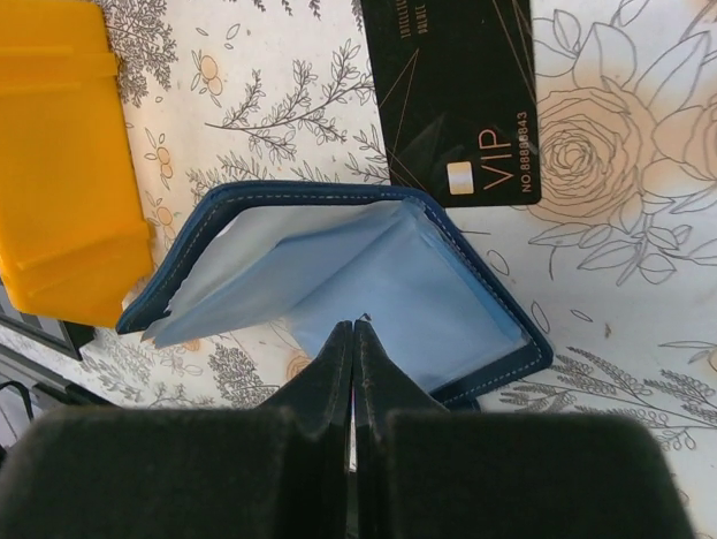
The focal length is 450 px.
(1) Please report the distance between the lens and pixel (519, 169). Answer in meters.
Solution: Around 0.144 m.
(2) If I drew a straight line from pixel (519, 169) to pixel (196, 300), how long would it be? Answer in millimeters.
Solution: Around 116 mm.
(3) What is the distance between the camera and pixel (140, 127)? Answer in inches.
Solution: Around 9.3 in.
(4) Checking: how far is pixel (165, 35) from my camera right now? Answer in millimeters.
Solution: Around 201 mm.
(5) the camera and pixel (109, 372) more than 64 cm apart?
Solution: Nope.
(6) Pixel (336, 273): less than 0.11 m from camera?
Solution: Nope.
